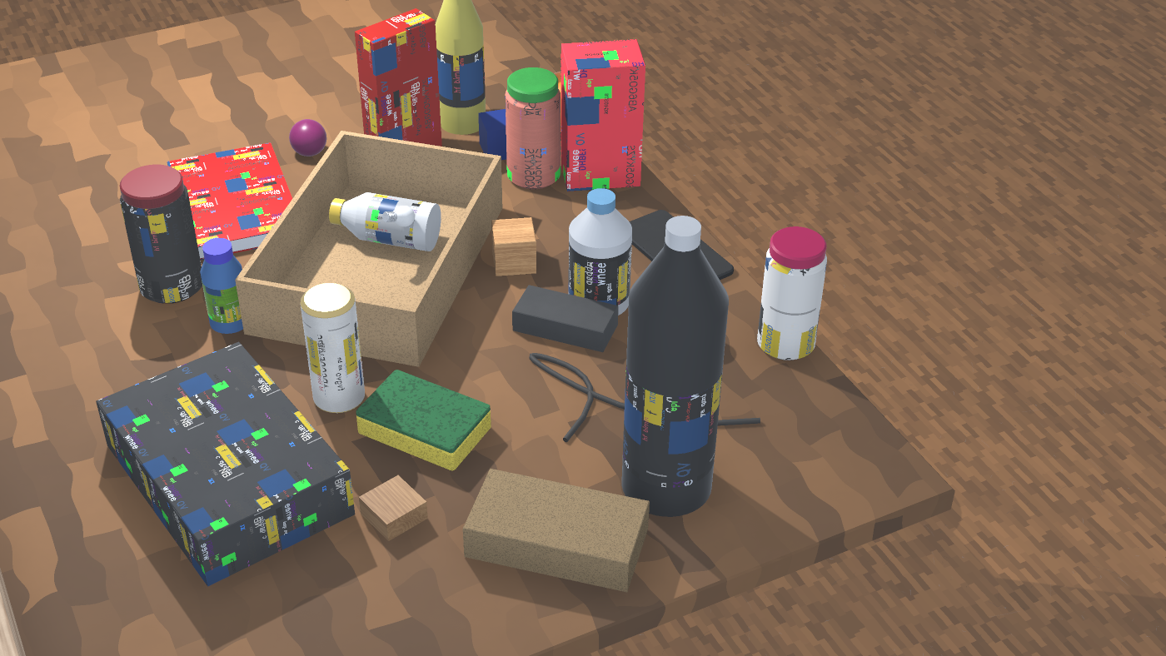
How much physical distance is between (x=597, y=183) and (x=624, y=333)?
0.274m

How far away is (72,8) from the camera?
3633 millimetres

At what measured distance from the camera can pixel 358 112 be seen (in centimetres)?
203.3

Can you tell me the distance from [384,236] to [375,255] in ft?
0.090

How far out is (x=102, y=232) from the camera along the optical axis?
5.991 feet

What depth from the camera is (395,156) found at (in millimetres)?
1858

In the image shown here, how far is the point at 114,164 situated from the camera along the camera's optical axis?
1.935 meters

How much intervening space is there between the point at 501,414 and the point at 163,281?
41.3cm

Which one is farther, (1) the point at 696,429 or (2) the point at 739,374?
(2) the point at 739,374

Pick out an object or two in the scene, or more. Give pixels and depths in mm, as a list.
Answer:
- can (333, 347): 1532 mm
- ball (307, 137): 1922 mm

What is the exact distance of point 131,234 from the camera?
5.478 feet

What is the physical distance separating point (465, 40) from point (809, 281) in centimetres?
58.0

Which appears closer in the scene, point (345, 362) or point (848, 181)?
point (345, 362)

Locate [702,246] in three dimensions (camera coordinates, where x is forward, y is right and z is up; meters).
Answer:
(1.805, 0.138, 0.094)

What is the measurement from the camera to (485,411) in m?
1.554

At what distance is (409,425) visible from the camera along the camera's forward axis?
1.536m

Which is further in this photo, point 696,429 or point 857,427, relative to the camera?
point 857,427

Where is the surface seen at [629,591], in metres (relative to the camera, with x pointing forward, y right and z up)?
(1.416, 0.042, -0.240)
